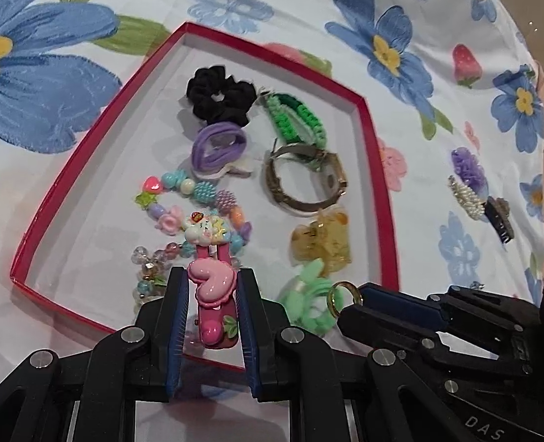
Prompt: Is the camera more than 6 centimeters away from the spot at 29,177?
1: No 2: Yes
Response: 2

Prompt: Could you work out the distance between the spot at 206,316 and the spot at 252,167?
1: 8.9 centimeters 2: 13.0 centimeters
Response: 2

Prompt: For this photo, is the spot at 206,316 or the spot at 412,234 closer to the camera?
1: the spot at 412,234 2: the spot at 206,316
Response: 2

